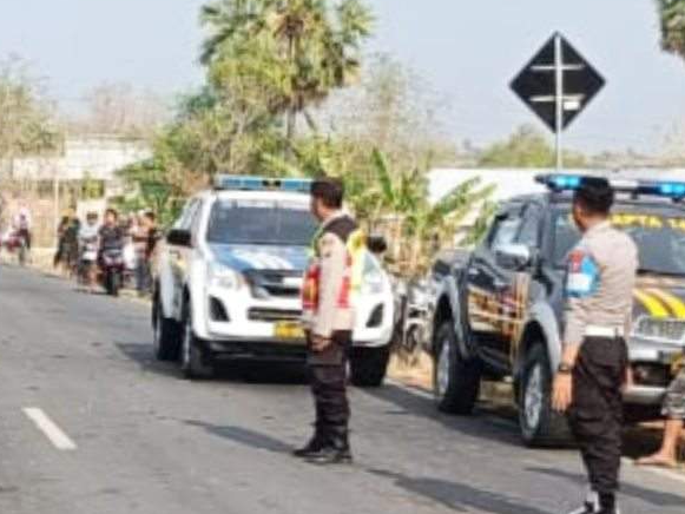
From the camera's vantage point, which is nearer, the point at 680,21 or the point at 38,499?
the point at 38,499

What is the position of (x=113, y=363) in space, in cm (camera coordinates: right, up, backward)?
(-245, -114, -1980)

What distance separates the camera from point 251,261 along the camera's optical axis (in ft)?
58.7

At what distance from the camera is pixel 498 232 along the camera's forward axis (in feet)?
52.4

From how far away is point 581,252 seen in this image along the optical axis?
10.1 meters

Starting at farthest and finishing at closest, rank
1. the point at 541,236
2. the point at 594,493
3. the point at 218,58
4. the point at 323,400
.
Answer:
the point at 218,58 > the point at 541,236 > the point at 323,400 > the point at 594,493

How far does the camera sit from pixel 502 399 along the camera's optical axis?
18.1 m

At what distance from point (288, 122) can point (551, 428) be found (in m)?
32.3

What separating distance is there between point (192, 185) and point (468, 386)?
33.6 m

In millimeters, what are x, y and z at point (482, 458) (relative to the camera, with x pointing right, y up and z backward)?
(998, -1432, -13289)

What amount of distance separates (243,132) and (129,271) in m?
11.9

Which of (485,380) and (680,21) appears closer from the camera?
(485,380)

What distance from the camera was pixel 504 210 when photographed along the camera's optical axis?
16.0m

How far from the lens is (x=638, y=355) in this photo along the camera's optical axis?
521 inches

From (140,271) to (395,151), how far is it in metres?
10.0

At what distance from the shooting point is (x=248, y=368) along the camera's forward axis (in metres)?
19.8

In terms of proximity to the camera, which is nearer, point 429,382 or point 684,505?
point 684,505

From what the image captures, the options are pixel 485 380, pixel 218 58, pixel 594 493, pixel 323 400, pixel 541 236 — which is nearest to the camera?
pixel 594 493

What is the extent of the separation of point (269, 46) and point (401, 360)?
75.8 feet

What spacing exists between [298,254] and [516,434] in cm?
402

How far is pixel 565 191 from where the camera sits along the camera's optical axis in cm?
1498

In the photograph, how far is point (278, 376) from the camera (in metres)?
19.2

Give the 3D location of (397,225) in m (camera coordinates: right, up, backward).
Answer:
(0.76, 0.43, -25.54)
